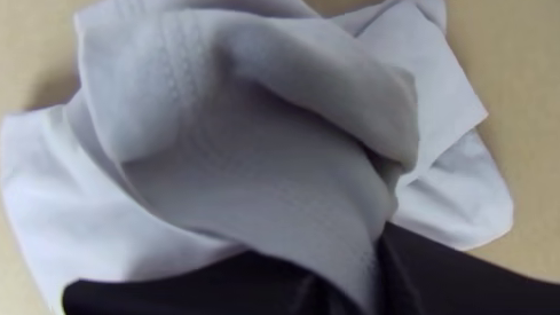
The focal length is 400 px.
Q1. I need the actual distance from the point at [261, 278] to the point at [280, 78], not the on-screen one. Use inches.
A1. ~2.1 in

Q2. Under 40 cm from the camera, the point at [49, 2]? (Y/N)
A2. Y.

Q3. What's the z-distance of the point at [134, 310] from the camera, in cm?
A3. It's 4.3 cm away.

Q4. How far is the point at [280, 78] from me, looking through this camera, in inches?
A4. Estimated at 4.1 in.

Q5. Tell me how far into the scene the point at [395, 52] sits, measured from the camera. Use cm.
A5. I'd estimate 26.2 cm.

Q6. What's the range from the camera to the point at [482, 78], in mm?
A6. About 316 mm from the camera.

